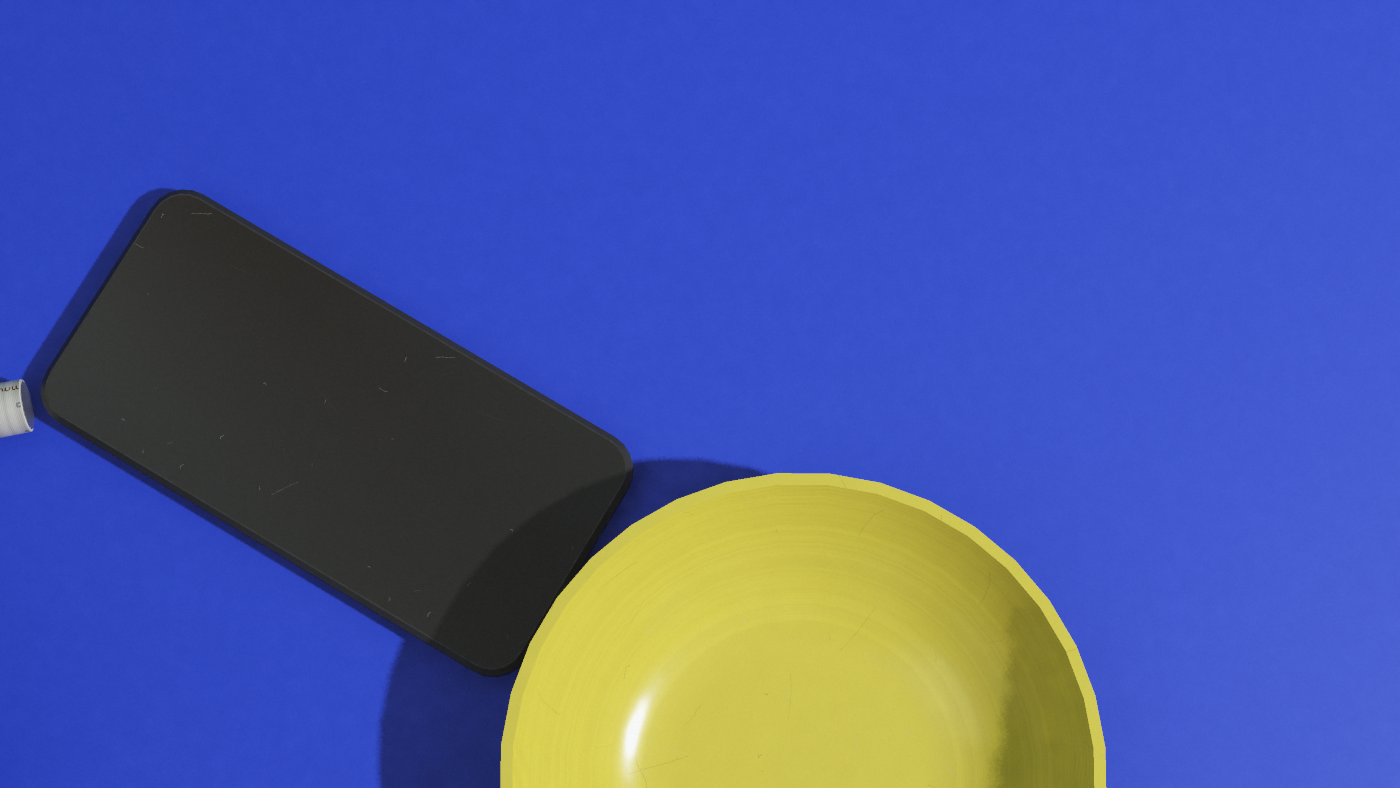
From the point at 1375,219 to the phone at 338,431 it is 11.2 in.
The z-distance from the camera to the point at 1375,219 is 30.9 in.
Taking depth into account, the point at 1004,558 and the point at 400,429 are 6.4 in apart.
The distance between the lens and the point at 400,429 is 30.2 in.
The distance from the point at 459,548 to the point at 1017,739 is 6.0 in.
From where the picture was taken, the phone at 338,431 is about 30.2 in away.
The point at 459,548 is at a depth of 30.0 in.
